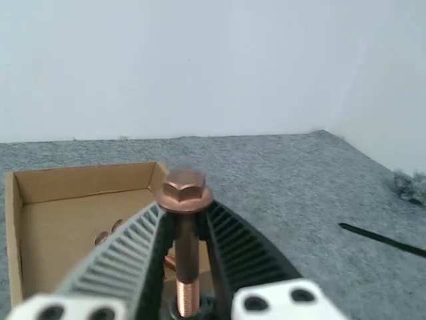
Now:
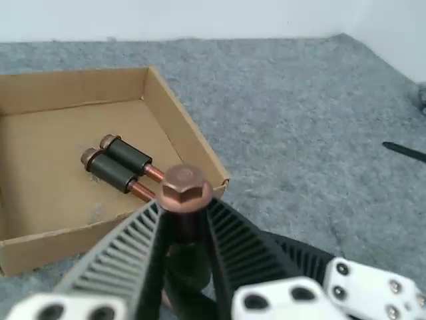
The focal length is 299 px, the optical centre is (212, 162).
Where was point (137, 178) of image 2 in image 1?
hidden
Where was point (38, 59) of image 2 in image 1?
[60, 155]
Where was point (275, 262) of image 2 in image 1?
on the gripper
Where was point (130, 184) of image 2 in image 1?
hidden
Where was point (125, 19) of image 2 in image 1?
[136, 122]
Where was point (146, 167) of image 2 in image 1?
hidden
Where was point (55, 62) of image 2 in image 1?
[74, 158]
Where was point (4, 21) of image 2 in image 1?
[33, 124]
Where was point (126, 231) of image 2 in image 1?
on the gripper
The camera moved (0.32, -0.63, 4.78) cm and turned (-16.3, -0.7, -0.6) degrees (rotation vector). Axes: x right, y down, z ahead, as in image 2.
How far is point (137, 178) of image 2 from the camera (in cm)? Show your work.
In image 1: hidden, so can't triangulate
Depth ≈ 29.3 cm
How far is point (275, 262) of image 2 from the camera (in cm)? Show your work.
In image 1: it moves with the camera, so can't triangulate
Depth ≈ 8.9 cm
